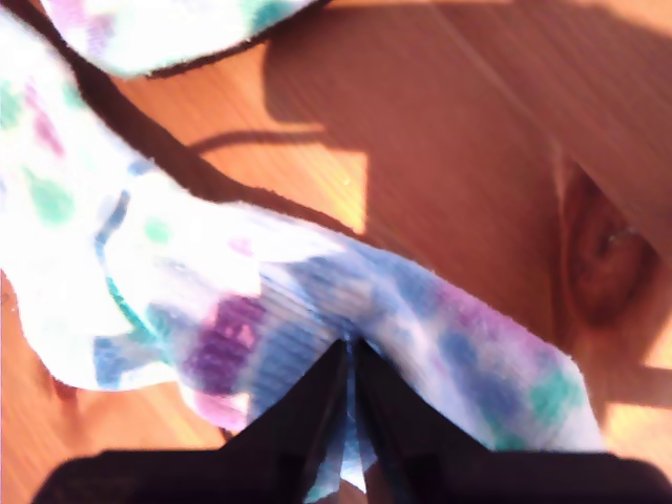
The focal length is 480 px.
deeper object, the surface at 270,124 vs the surface at 322,449: surface at 270,124
the surface at 100,184 depth value (metres): 0.14
dist the surface at 202,326 to the surface at 439,286 (metres): 0.07
lens-to-surface at 202,326 distance (metres): 0.14
